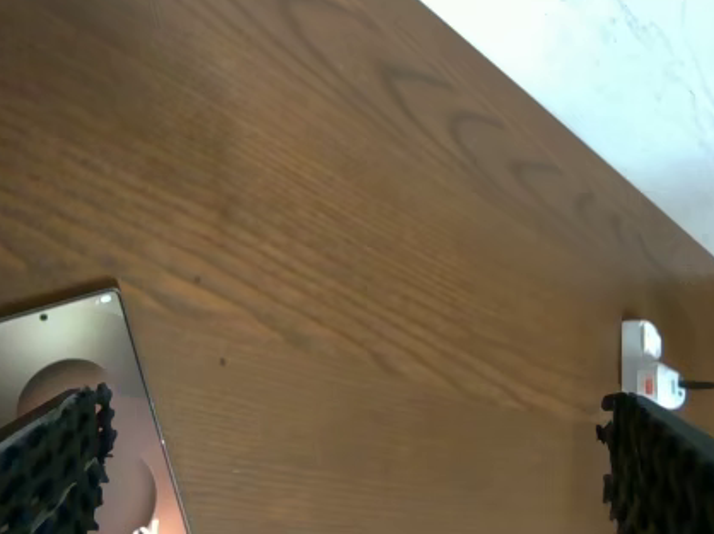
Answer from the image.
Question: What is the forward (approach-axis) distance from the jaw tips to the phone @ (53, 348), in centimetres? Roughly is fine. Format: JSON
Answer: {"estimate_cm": 15}

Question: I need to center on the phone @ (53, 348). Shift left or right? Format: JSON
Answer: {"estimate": "left"}

